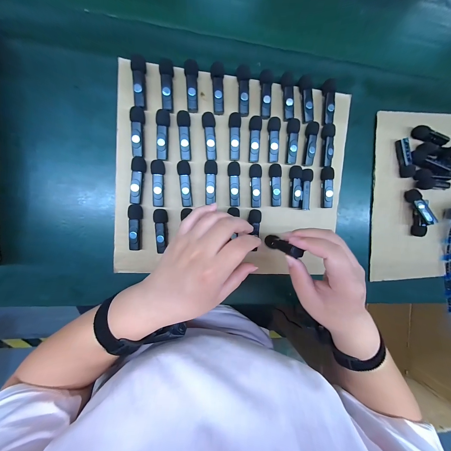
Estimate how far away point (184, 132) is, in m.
0.265
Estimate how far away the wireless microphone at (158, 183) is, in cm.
27.2
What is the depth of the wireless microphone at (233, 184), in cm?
28.8
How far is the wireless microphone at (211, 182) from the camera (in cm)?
28.6
